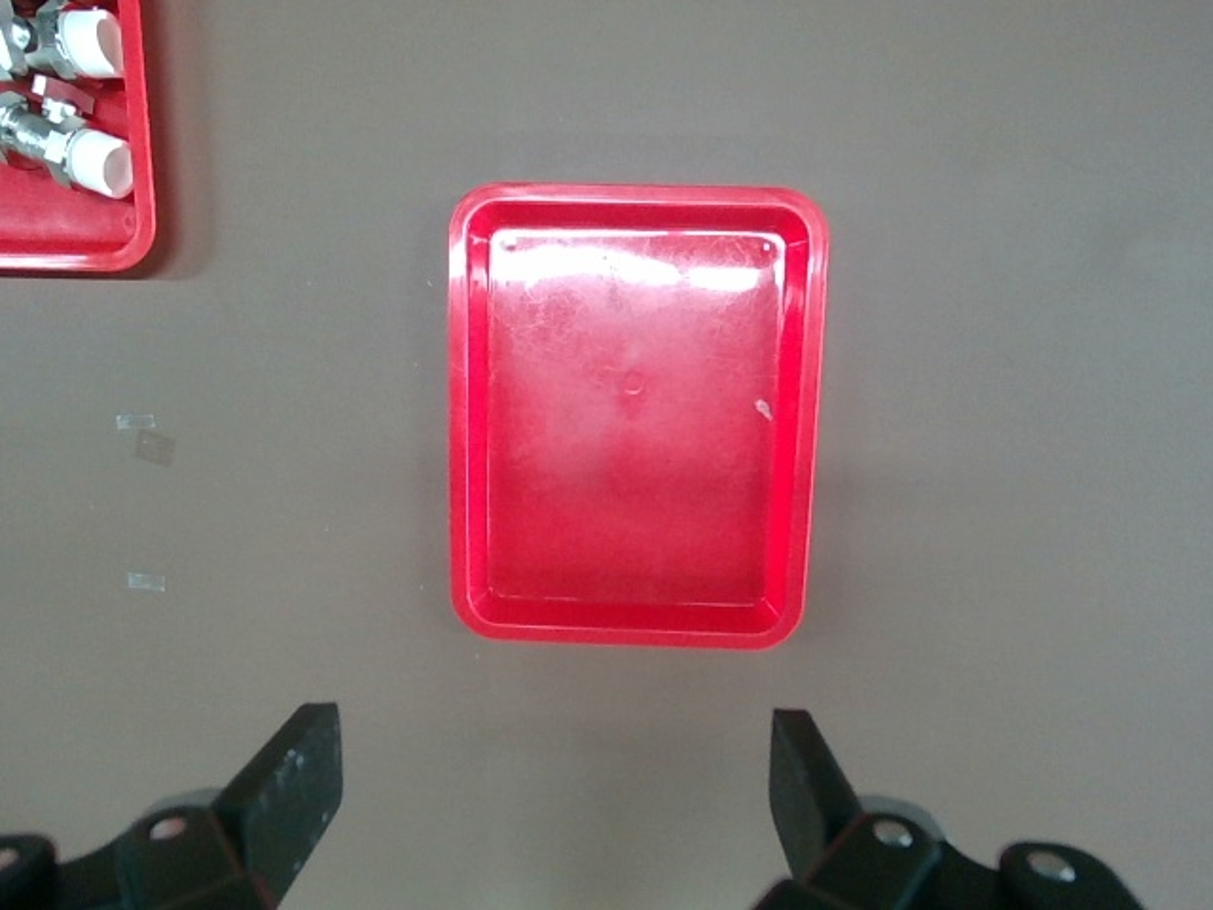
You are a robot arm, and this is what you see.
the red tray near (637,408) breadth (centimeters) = 26.5
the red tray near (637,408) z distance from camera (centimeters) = 55.6
